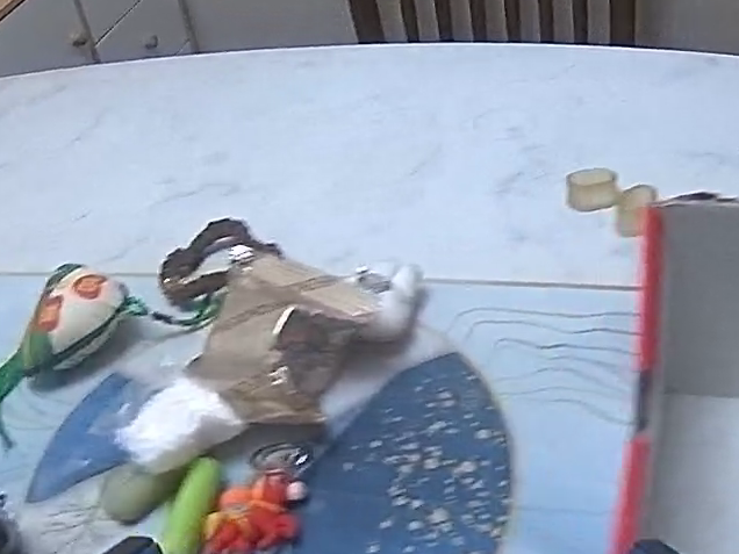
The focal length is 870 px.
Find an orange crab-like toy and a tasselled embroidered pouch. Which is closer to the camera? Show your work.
Orange crab-like toy: pixel (258, 517), depth ~ 37.2 cm
Tasselled embroidered pouch: pixel (81, 314), depth ~ 45.7 cm
Comparison: 37.2 < 45.7
Closer to the camera: orange crab-like toy
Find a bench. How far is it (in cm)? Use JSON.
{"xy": [418, 139], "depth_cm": 59.7}
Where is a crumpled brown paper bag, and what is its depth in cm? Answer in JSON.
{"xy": [285, 343], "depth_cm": 40.5}
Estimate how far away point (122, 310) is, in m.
0.469
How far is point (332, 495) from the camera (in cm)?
39.1
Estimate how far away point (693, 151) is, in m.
0.543
